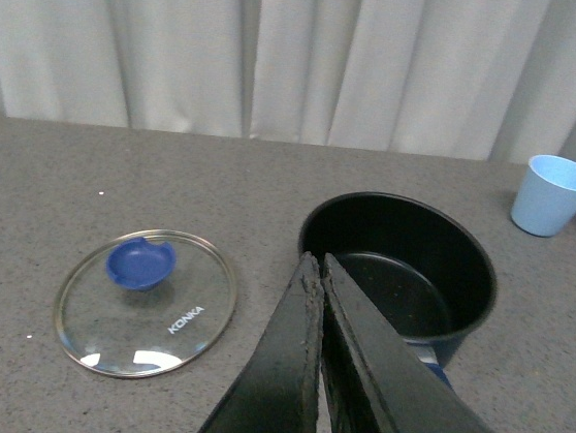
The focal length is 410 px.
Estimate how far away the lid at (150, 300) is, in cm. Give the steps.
Physical span ≈ 16.7 cm
Opposite edges: (63, 344), (226, 263)
Apparent span = √((226 - 63)² + (344 - 263)²) = 182 px
Distance = focal length × physical span / apparent span = 410 × 16.7 / 182 = 37.6 cm
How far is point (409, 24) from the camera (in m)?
0.54
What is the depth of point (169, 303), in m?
0.40
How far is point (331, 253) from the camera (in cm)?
45.4
